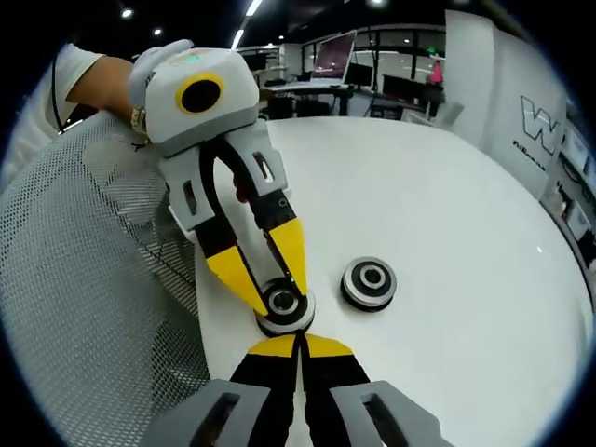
Query: How much distance separates the camera from the surface at (276, 171)? Reply in plain English.
Result: The image puts the surface at (276, 171) at a depth of 4.8 in.
Query: The surface at (182, 122) and the surface at (232, 306): which is further from the camera? Reply in plain English.
Result: Between the surface at (182, 122) and the surface at (232, 306), the object deeper in the scene is the surface at (232, 306).
Query: Does the gap between the lens and the surface at (273, 240) exceed 8 in? (yes/no)
Result: No.
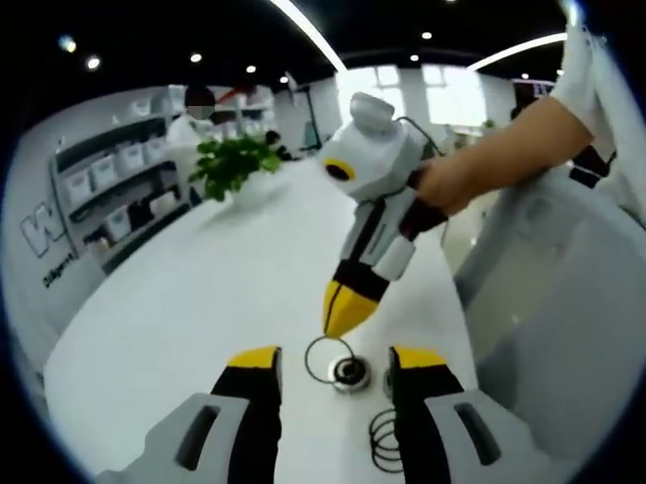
Query: How much distance separates the camera from the surface at (414, 307)? Reply in plain English.
Result: The image puts the surface at (414, 307) at a depth of 9.9 in.
Query: The surface at (396, 103) and the surface at (382, 372): which is further from the camera? Reply in plain English.
Result: Between the surface at (396, 103) and the surface at (382, 372), the object deeper in the scene is the surface at (396, 103).
Query: Does the gap between the lens and the surface at (485, 119) exceed 90 in? (yes/no)
Result: Yes.
